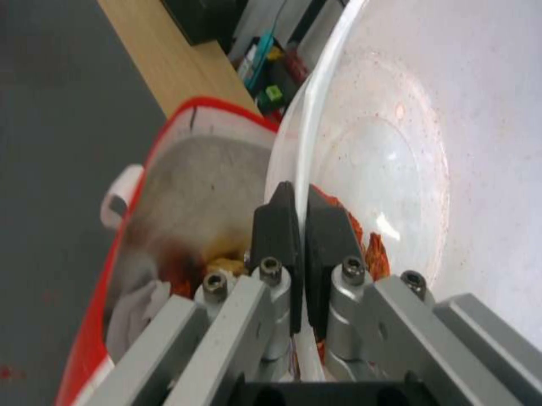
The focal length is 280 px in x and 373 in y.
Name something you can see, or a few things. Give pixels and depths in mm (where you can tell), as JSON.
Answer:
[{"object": "deep white bowl", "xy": [429, 118], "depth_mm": 211}, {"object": "open takeout bag", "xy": [186, 169]}]

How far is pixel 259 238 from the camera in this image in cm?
10.4

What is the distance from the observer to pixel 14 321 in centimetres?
30.9

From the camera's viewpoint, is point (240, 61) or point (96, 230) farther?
point (240, 61)

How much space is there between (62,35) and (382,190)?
56.5cm

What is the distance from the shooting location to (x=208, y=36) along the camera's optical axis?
2.290 feet

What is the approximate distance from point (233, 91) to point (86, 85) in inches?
13.18

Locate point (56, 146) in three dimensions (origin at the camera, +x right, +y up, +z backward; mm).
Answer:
(-320, 61, -403)

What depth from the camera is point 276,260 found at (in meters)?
0.09

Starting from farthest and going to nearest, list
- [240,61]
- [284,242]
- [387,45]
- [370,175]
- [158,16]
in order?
[240,61] > [158,16] > [370,175] > [387,45] > [284,242]

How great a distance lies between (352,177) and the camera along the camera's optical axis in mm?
205

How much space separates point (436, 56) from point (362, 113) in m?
0.06

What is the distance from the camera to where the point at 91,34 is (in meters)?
0.51

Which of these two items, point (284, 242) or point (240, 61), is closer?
point (284, 242)

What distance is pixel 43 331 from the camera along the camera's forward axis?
0.32m

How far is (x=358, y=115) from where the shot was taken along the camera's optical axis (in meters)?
0.20

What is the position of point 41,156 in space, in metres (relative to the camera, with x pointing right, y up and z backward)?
(-0.328, 0.048, -0.387)

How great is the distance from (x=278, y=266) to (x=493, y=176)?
0.21 m
